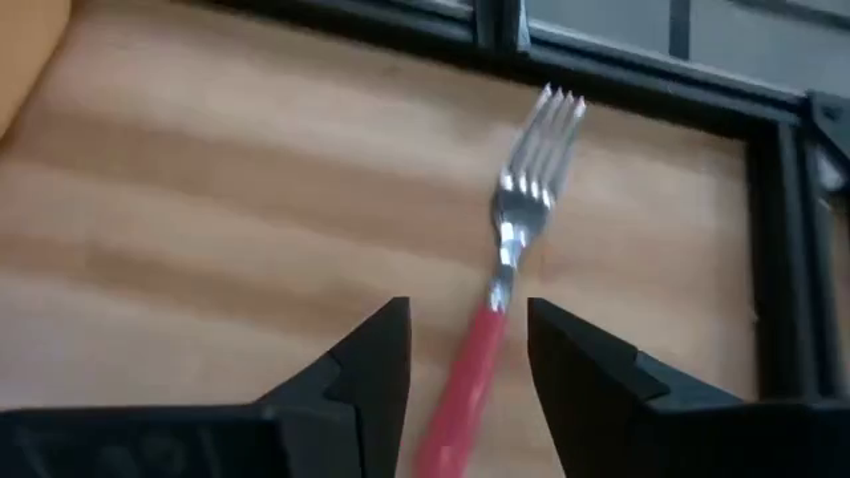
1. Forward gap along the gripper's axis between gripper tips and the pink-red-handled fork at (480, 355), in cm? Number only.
4.8
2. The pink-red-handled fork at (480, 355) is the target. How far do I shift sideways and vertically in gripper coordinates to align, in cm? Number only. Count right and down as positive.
[0.8, 4.7]
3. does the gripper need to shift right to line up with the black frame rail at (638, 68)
yes
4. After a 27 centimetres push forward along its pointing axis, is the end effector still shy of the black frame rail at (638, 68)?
no
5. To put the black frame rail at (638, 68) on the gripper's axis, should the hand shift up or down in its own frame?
up
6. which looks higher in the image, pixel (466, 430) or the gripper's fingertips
the gripper's fingertips
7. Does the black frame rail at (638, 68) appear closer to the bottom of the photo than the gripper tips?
no
